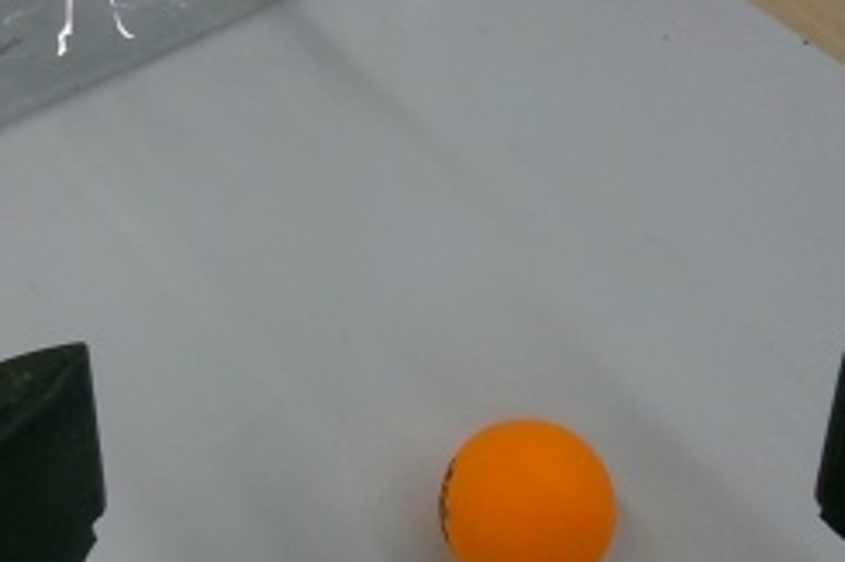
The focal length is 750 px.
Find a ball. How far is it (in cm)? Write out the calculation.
Position in the image: (529, 508)
Edges: (439, 508), (615, 508)
Span in pixels = 615 - 439 = 176 px
Actual span: about 3.8 cm
Distance from the camera = focal length * actual span / span in pixels = 750 * 3.8 / 176 = 16.2 cm
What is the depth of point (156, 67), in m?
0.267
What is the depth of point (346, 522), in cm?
18.8
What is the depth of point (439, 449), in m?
0.200
